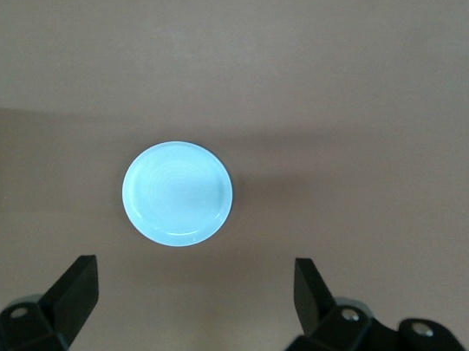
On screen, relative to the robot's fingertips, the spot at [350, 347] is lower.
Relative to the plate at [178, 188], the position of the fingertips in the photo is lower.
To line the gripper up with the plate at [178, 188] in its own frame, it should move 6.1 cm left and 6.5 cm down.
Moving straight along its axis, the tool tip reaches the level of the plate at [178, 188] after 41.5 cm.
